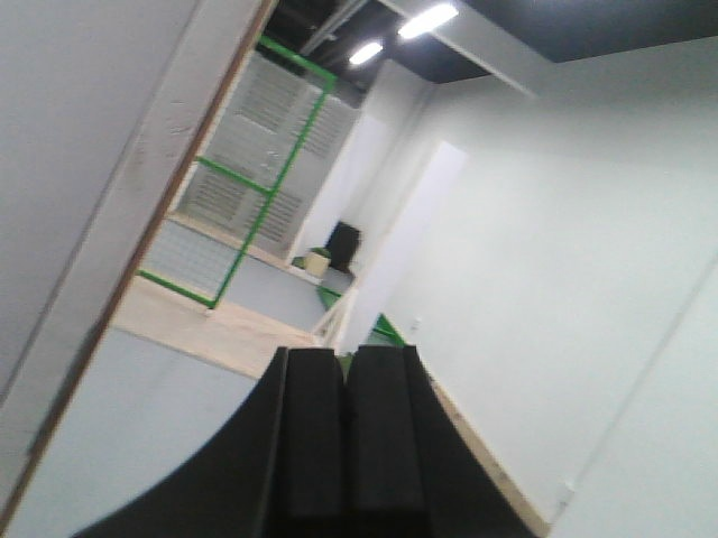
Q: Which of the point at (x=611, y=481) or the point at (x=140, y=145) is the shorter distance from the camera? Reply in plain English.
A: The point at (x=140, y=145) is closest.
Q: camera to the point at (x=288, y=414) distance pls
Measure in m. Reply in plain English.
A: Its depth is about 0.097 m.
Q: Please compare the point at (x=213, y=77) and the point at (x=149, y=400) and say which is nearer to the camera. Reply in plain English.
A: The nearer one is the point at (x=213, y=77).
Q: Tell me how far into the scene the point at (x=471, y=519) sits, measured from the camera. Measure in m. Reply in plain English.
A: 0.073 m or so.
